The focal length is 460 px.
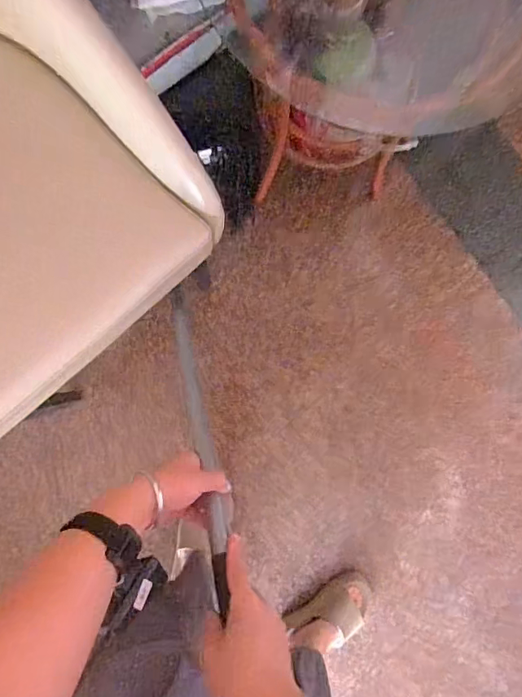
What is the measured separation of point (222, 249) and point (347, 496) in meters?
0.648

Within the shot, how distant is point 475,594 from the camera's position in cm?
109.8

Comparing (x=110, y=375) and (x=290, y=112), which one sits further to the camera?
(x=110, y=375)

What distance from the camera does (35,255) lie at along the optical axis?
0.699 m

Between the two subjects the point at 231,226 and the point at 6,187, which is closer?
the point at 6,187

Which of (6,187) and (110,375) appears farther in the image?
(110,375)

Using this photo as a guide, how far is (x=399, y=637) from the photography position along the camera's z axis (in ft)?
3.574

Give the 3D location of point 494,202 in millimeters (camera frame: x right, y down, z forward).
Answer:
(574, -357, 1164)

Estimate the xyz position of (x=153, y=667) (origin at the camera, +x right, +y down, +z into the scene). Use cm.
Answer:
(-12.1, 35.8, 50.7)

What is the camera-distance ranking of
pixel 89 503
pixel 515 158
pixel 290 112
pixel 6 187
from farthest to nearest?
pixel 515 158, pixel 89 503, pixel 290 112, pixel 6 187

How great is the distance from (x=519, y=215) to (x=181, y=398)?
3.069 ft

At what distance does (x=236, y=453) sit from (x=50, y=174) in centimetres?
69.2

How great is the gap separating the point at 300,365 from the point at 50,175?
25.66 inches

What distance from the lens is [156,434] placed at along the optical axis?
1091mm

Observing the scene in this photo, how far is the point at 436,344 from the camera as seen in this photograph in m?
1.117

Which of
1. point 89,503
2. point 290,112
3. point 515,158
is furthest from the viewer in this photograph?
point 515,158

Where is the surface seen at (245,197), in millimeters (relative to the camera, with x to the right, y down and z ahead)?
(-37, -347, 1084)

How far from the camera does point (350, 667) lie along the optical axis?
42.79 inches

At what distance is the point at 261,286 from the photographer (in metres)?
1.111

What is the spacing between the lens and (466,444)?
1.110 meters

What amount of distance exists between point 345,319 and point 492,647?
857 mm

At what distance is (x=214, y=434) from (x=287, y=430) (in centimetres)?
17.4

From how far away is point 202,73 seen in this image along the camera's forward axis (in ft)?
3.217
